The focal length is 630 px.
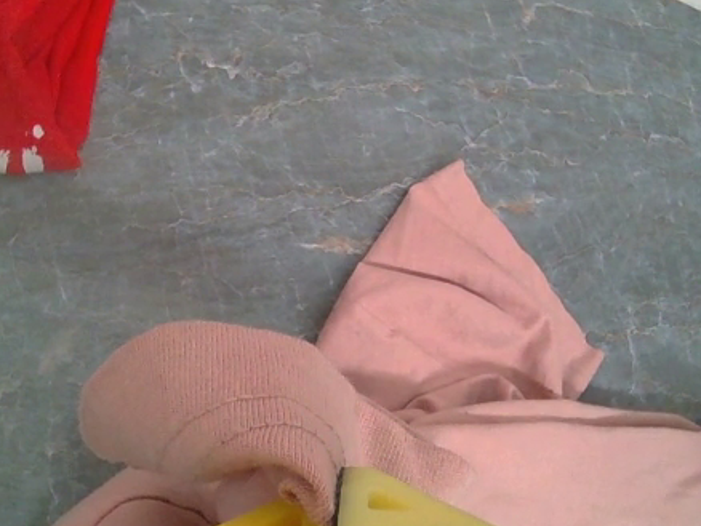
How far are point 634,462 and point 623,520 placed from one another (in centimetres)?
3.2

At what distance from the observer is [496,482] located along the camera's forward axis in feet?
1.052

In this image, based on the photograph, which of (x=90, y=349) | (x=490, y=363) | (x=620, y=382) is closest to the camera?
(x=90, y=349)

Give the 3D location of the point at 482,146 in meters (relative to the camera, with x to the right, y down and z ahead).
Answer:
(0.090, -0.080, 0.437)

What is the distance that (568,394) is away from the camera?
0.397 meters

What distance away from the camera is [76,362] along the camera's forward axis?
301 mm

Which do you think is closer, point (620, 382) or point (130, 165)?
point (130, 165)

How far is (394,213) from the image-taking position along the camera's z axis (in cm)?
39.5

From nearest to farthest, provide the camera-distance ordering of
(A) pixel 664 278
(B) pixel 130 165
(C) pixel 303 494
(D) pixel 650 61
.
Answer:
(C) pixel 303 494 < (B) pixel 130 165 < (A) pixel 664 278 < (D) pixel 650 61

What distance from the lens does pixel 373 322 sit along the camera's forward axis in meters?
0.350

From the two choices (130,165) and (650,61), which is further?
(650,61)

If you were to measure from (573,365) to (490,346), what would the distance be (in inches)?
2.80

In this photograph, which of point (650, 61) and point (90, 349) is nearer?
point (90, 349)

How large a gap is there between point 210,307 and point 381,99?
0.181 m

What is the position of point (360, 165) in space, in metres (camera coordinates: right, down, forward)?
(0.006, -0.061, 0.395)

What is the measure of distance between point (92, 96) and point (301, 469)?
1.029 feet

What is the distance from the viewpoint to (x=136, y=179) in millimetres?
338

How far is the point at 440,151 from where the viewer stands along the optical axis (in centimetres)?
42.2

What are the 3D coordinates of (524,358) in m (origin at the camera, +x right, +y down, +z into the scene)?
(0.105, 0.058, 0.383)

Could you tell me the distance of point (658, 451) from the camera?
358 mm

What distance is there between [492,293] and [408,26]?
196 millimetres

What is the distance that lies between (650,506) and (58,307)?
331 mm

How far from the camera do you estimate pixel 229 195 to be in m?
0.356
